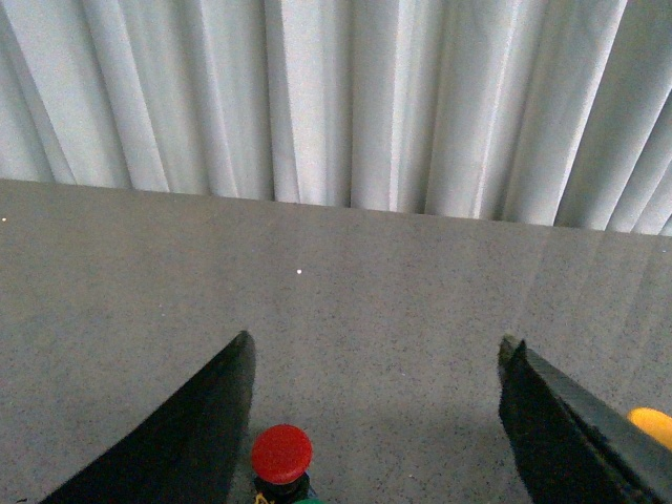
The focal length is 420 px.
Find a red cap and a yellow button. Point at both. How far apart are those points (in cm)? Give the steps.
Red cap: at (284, 448), depth ≈ 25.8 cm
Yellow button: at (654, 422), depth ≈ 27.7 cm
Difference in the image plane ≈ 24.5 cm
Depth difference = 27.7 - 25.8 = 1.9 cm
Straight-line distance = √(difference in the image plane² + depth difference²) = √(24.5² + 1.9²) = 24.6 cm
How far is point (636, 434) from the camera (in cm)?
6.8
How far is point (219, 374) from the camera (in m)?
0.081
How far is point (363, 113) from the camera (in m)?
0.638
